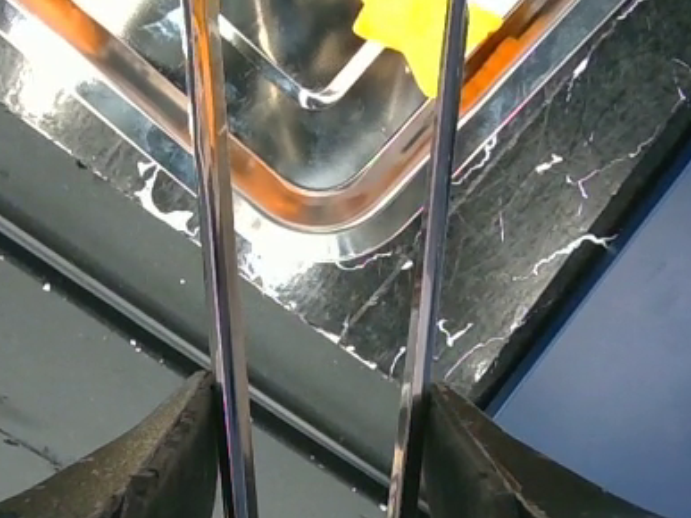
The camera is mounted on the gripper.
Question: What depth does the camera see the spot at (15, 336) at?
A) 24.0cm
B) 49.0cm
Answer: A)

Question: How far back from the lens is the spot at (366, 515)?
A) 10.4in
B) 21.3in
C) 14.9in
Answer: A)

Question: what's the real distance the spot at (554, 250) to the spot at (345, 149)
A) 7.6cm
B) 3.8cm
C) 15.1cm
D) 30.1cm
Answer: A)

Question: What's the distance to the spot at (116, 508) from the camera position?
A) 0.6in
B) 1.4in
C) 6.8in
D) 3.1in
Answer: D)

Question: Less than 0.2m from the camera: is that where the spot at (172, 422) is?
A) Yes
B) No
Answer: A)

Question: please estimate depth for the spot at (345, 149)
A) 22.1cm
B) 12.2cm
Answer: A)

